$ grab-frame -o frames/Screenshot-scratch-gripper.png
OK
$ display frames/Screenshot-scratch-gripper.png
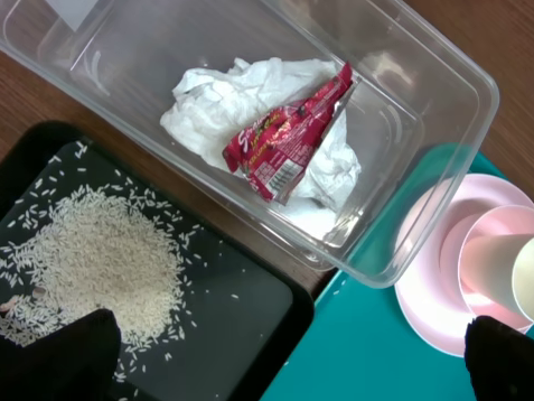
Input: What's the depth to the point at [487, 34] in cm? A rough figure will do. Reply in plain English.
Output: I'd say 38 centimeters.
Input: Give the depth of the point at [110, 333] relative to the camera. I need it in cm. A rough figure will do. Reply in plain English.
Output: Somewhere near 9 centimeters.
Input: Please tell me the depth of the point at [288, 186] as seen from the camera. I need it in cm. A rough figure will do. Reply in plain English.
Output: Estimated at 30 centimeters.
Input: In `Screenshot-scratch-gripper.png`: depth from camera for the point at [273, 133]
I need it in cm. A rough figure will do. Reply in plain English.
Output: Its depth is about 30 centimeters.
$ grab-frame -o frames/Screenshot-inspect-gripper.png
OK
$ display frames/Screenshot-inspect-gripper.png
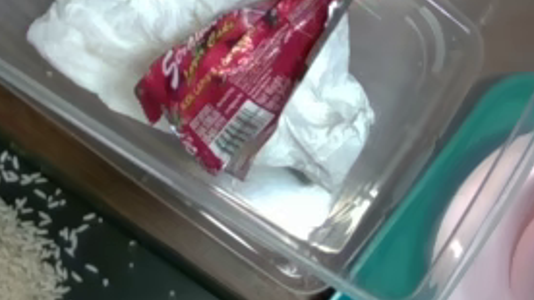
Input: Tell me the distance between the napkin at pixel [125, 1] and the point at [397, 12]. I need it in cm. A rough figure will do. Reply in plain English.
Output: ~16 centimeters
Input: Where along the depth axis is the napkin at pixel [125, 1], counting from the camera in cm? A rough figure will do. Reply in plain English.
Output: Somewhere near 30 centimeters.
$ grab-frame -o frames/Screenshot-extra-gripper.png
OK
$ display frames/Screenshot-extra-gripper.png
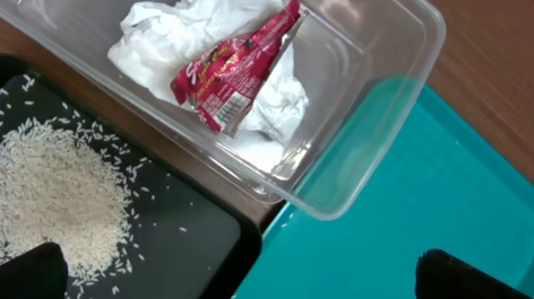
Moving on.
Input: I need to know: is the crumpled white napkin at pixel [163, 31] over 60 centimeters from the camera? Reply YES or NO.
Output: NO
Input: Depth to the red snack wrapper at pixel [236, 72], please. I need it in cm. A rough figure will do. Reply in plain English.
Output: I'd estimate 30 centimeters.
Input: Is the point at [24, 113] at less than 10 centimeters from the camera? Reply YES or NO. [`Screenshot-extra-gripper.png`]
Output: NO
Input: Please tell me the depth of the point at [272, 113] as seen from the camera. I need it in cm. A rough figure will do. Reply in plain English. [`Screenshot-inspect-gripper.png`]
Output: 30 centimeters, roughly.
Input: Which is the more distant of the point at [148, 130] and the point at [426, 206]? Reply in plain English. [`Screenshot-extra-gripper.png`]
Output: It would be the point at [426, 206].
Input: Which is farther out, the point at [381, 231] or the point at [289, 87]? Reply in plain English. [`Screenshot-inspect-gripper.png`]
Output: It's the point at [381, 231].
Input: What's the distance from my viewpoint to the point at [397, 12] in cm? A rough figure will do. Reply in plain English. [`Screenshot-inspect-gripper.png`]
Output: Roughly 37 centimeters.
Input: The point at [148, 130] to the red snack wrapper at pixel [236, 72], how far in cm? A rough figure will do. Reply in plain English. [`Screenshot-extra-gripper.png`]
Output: Somewhere around 10 centimeters.
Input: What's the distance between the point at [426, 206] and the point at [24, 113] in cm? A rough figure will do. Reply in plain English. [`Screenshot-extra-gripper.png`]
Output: Roughly 41 centimeters in a straight line.
